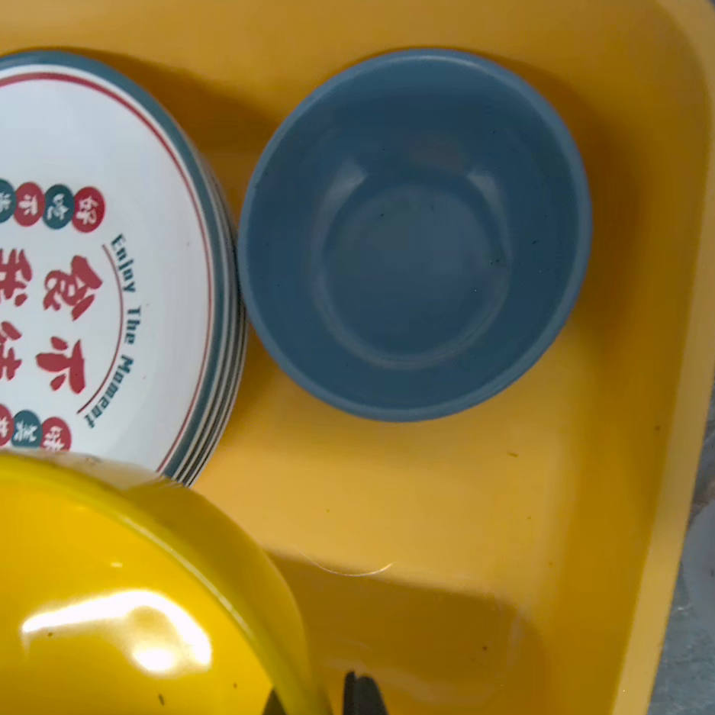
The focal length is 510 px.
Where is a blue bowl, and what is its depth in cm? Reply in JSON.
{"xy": [414, 226], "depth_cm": 19.6}
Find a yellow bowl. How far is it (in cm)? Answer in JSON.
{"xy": [12, 636], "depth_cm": 11.9}
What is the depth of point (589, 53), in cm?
15.0
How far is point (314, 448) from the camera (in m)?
0.221
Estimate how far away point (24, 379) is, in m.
0.232
